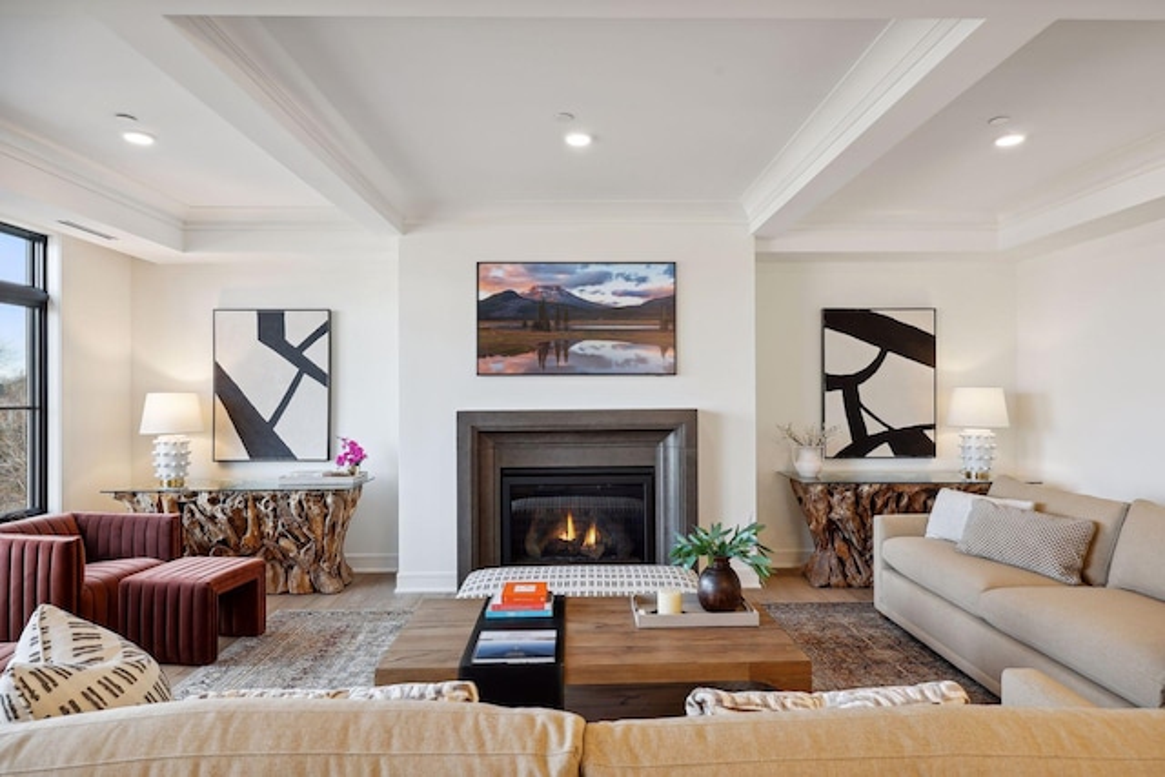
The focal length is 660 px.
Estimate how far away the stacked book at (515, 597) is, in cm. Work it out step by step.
Edges: (488, 604), (553, 602)
True size: about 27.7 cm
Size in the image = sqrt((553 - 488)^2 + (604 - 602)^2) = 65 px
Distance from the camera = focal length * true size / size in the image = 660 * 27.7 / 65 = 281.3 cm
